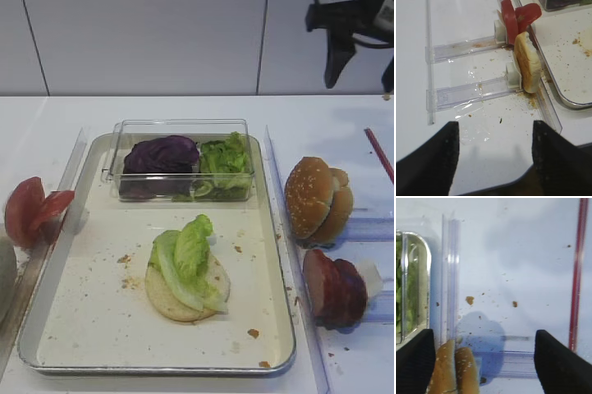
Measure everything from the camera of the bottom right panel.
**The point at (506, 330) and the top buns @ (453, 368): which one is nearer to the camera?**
The top buns @ (453, 368)

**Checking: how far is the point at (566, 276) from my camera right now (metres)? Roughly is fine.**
~0.27 metres

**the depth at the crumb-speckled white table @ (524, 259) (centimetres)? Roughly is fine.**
~27 centimetres

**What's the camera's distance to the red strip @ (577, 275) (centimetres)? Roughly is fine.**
~27 centimetres

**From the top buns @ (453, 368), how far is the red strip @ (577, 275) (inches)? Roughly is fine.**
~8 inches

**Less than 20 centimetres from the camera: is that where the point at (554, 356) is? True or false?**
True

